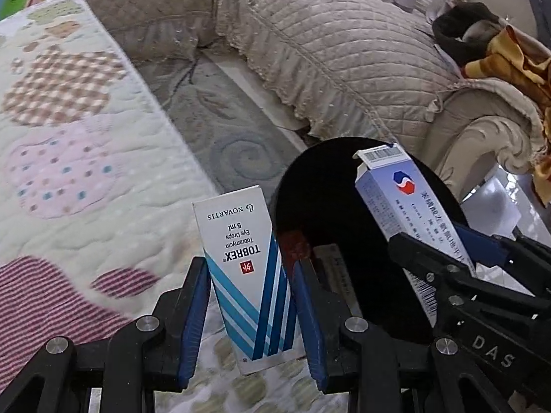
**Would you mind estimating how wide the eye-drop box @ (243, 278) is?**
2.6 cm.

**What's the depth to the eye-drop box @ (243, 278)?
A. 11.0 cm
B. 3.3 cm
C. 1.8 cm
D. 6.0 cm**
A

**How far away from the viewer does the quilt @ (22, 148) sit?
A. 13.4 cm
B. 19.6 cm**
B

